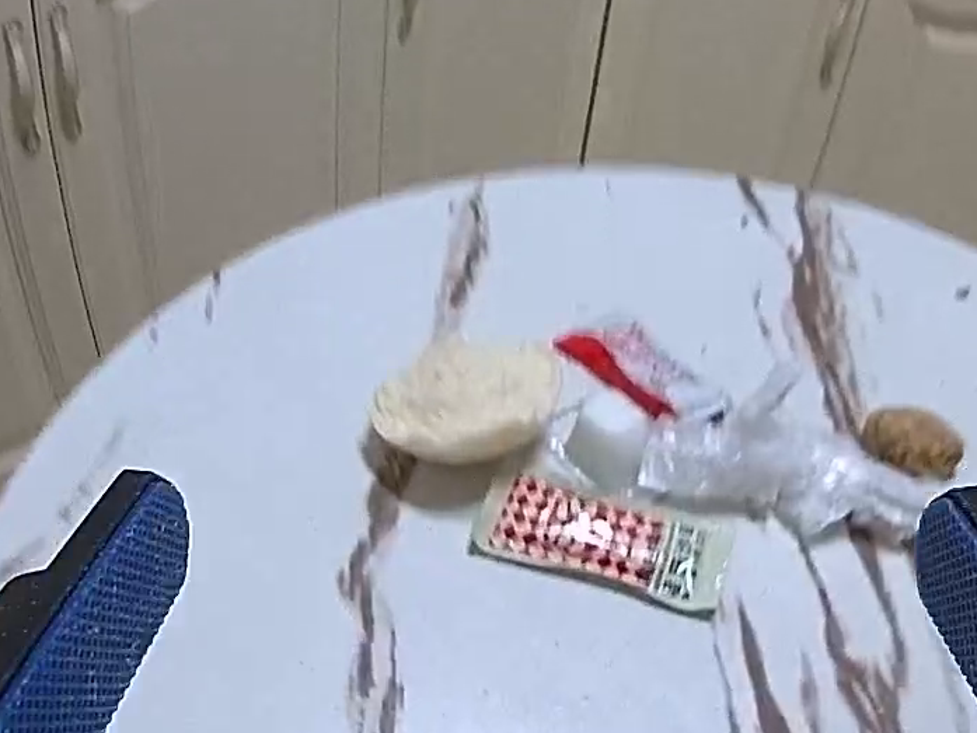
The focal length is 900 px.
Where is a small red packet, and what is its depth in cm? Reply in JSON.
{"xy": [531, 520], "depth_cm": 28.3}
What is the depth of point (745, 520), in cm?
29.4
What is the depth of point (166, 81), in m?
0.943
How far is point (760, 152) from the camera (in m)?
1.384
